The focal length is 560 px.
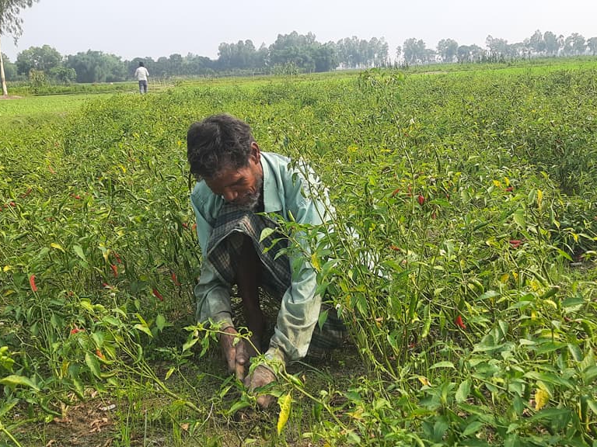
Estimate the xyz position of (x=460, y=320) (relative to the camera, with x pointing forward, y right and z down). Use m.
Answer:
(1.93, 0.54, 0.32)

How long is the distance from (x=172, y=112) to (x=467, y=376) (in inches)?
385

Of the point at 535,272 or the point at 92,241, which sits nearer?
the point at 535,272

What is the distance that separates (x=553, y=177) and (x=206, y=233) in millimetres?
3608

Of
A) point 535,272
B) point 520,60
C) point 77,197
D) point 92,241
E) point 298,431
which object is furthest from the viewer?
point 520,60

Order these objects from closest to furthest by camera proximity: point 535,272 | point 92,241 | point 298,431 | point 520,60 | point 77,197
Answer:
point 535,272 < point 298,431 < point 92,241 < point 77,197 < point 520,60

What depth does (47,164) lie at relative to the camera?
469cm

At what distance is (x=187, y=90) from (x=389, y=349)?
18387 millimetres

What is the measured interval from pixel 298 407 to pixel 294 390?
280mm

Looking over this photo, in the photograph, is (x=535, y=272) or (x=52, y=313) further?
(x=52, y=313)

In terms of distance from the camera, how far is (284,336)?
2.24m

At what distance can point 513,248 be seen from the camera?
7.55ft

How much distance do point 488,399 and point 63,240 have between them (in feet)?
6.35

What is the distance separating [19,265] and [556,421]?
7.20ft

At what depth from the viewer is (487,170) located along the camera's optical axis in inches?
121

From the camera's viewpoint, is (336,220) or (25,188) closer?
(336,220)

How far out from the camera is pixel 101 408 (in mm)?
2383

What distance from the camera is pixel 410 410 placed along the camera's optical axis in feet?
4.57

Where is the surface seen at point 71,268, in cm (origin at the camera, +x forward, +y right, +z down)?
(252, -104, 20)

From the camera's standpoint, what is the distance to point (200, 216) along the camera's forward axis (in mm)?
2757

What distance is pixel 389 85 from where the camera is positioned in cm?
267

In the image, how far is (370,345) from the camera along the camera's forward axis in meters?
2.26

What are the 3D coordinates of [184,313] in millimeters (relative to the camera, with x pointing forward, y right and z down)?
(3061, -625, 497)
